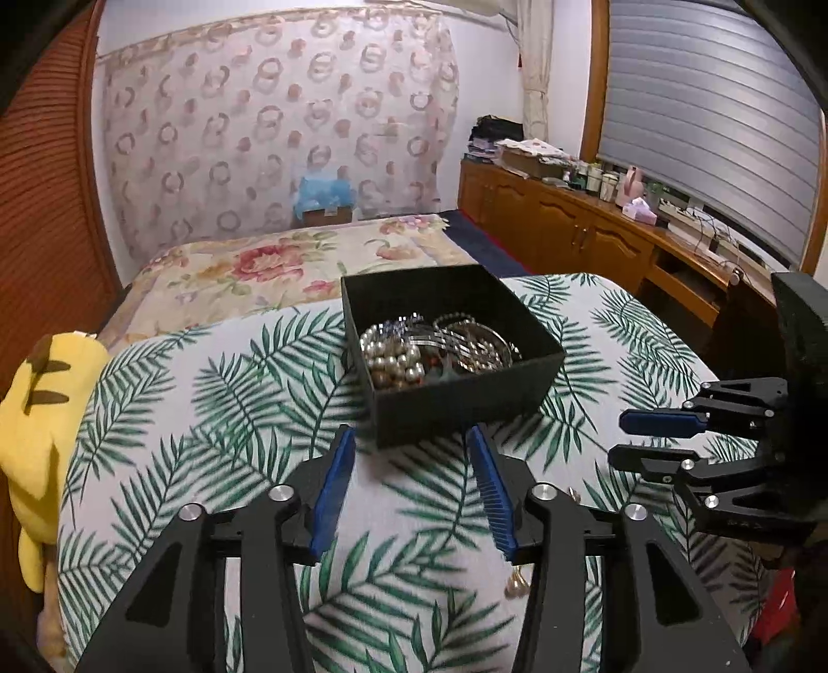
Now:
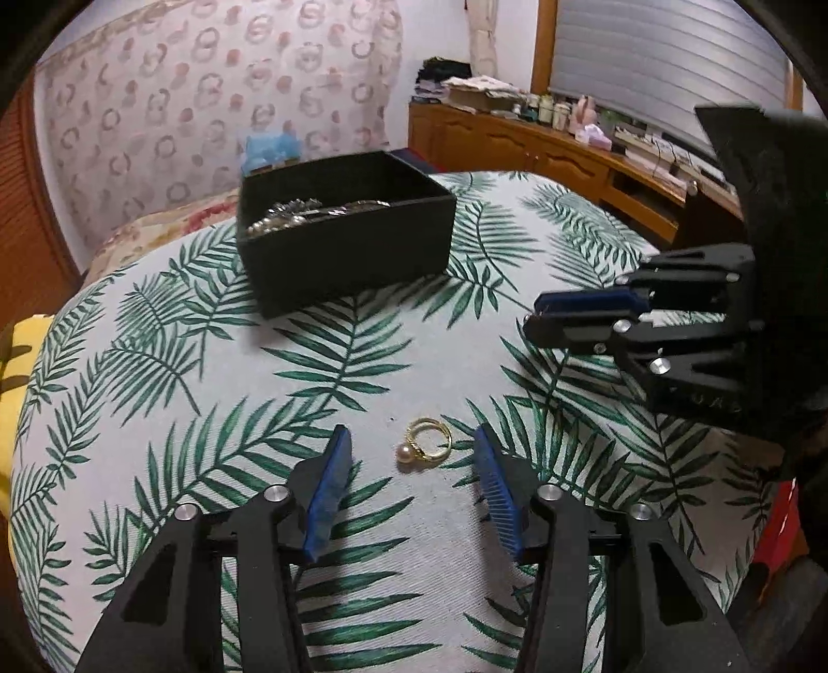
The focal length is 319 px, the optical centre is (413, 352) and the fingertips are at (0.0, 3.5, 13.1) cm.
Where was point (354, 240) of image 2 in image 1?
[477, 394]
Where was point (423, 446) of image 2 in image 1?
[526, 578]
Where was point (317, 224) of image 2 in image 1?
[451, 383]
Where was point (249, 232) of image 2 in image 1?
[361, 352]
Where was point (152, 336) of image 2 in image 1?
[245, 438]
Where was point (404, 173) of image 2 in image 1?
[506, 299]
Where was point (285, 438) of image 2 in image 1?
[412, 572]
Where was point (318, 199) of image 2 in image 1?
[421, 313]
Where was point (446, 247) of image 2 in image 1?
[547, 392]
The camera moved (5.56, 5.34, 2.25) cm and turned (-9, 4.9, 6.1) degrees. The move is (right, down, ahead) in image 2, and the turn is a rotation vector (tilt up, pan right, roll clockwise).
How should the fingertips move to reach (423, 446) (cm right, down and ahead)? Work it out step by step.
Same point in image 1: (526, 578)
Lens distortion: too large to triangulate
Depth by eye ≈ 13.4 cm
Right of the camera ≈ 0.4 cm
Down from the camera ≈ 4.1 cm
Offset = (right, down, depth) - fingertips = (0.4, 4.1, 13.4) - (0.0, 3.5, 13.1) = (0.4, 0.6, 0.3) cm
Between the fingers? yes
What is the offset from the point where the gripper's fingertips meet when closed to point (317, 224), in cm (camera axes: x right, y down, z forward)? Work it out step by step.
Same point in image 1: (451, 383)
Lens distortion: too large to triangulate
Depth by eye ≈ 14.8 cm
Right of the camera ≈ -4.9 cm
Down from the camera ≈ -6.5 cm
Offset = (right, down, depth) - fingertips = (-4.9, -6.5, 14.8) - (0.0, 3.5, 13.1) = (-4.9, -10.0, 1.7) cm
Between the fingers? no
